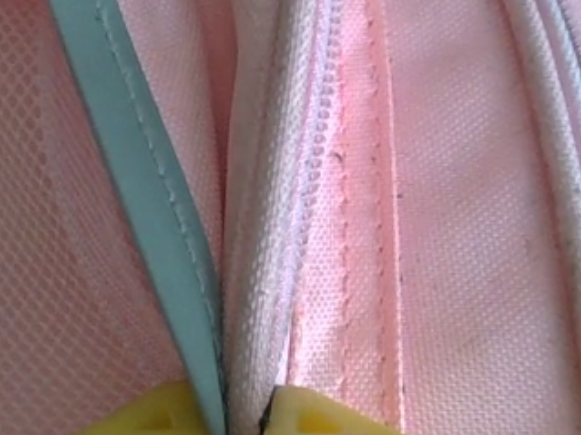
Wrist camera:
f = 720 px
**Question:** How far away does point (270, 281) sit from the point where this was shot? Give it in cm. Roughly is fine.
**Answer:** 9cm

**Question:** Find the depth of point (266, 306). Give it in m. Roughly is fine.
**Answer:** 0.09m

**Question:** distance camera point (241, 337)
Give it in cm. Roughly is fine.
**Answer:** 9cm

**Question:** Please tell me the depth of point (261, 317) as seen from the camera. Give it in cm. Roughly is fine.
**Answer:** 9cm

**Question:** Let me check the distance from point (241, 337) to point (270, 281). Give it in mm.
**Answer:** 8mm

